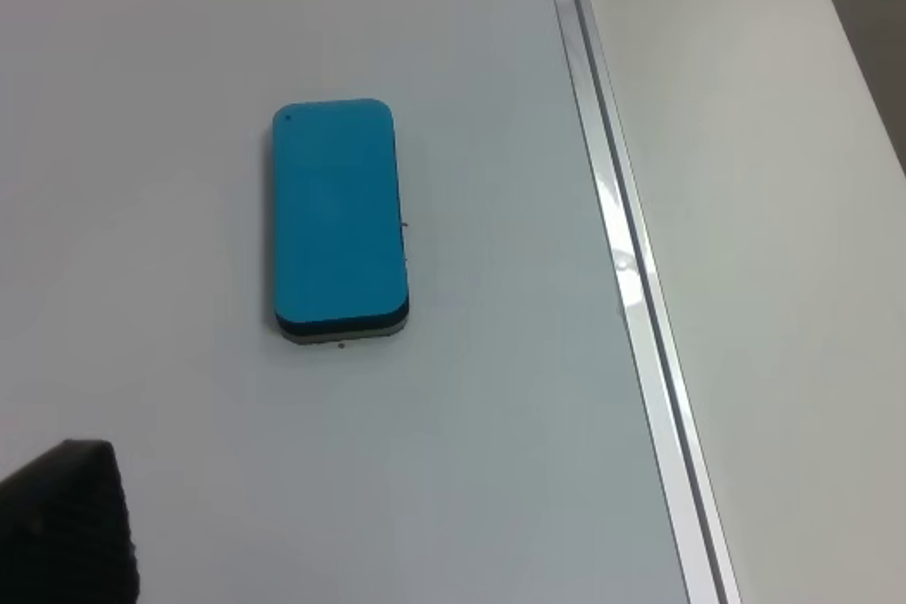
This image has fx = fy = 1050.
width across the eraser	0.051 metres
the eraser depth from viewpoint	0.428 metres
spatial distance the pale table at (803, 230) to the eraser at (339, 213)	0.203 metres
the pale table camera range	0.469 metres
